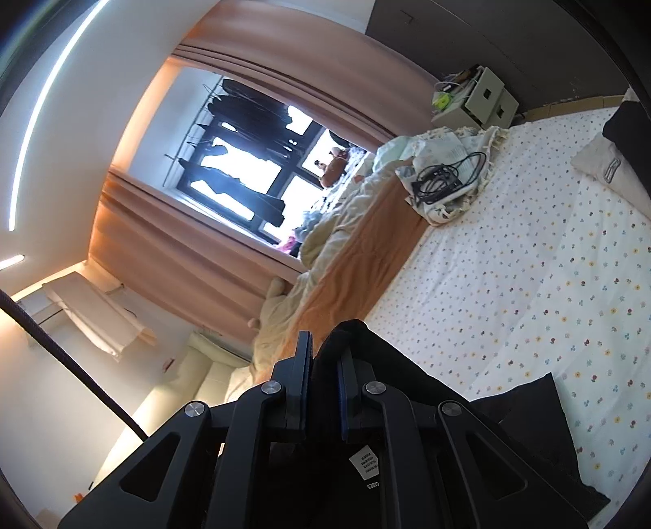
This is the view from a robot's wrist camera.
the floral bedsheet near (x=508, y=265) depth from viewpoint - 22.8 centimetres
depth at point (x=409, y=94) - 135.8 centimetres
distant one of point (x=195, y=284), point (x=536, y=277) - point (x=195, y=284)
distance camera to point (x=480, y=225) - 31.2 centimetres
